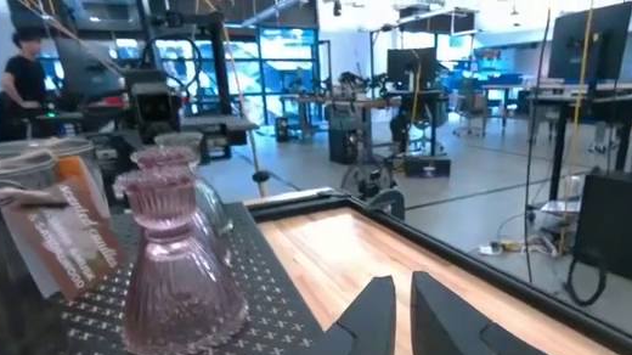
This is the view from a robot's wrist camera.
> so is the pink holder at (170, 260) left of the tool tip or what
Yes
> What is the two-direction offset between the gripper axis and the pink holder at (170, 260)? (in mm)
117 millimeters left, 39 millimeters down
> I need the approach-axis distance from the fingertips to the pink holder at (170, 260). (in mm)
About 95 millimeters
